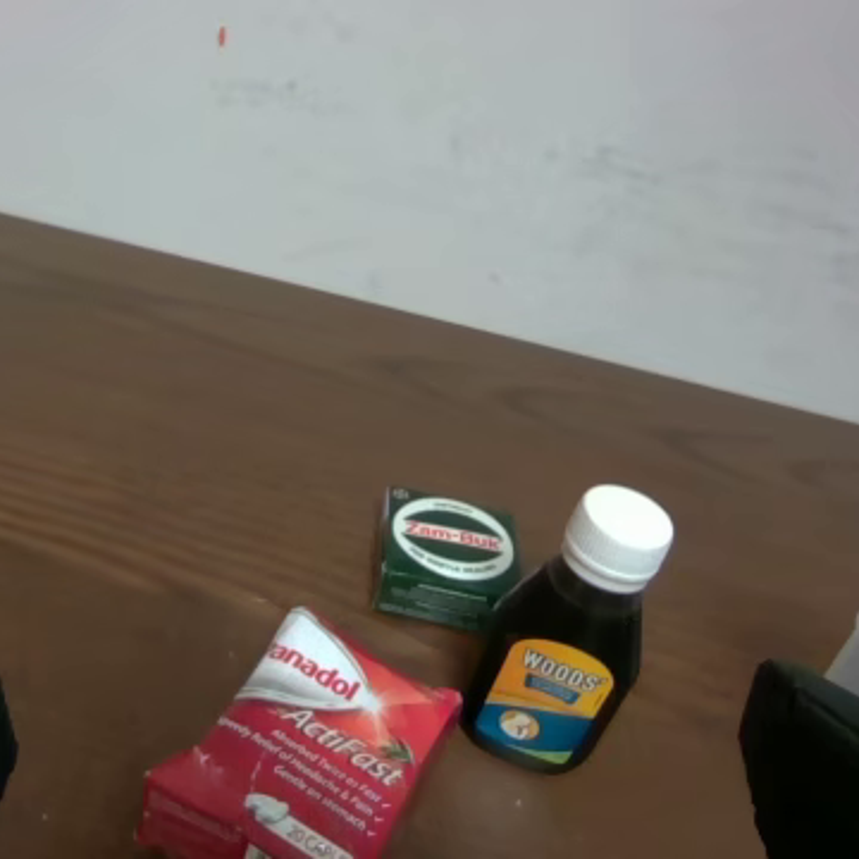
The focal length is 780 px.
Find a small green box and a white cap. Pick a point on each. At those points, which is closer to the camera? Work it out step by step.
Small green box: at (452, 564), depth: about 33.5 cm
White cap: at (616, 547), depth: about 23.0 cm
Depths: 23.0 < 33.5
Closer: white cap
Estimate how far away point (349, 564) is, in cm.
36.3
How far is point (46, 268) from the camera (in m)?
0.56
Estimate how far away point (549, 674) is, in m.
0.26
